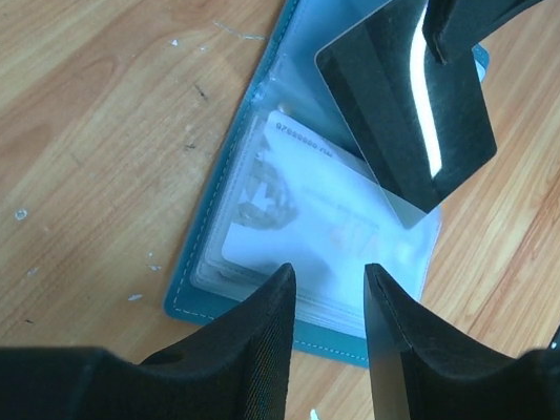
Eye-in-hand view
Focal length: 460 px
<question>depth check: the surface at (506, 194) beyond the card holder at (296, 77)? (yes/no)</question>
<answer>Yes</answer>
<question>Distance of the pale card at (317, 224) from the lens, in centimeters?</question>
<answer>The pale card at (317, 224) has a depth from the camera of 16 centimeters.</answer>
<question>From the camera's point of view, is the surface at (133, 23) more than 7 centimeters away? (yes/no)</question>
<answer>Yes</answer>
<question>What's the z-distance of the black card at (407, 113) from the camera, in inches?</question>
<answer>From the viewpoint of this photo, the black card at (407, 113) is 6 inches away.</answer>
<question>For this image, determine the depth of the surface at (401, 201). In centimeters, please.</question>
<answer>The estimated depth of the surface at (401, 201) from the camera is 18 centimeters.</answer>
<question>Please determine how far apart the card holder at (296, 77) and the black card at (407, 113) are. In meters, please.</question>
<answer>The 3D distance between the card holder at (296, 77) and the black card at (407, 113) comes to 0.04 meters.</answer>
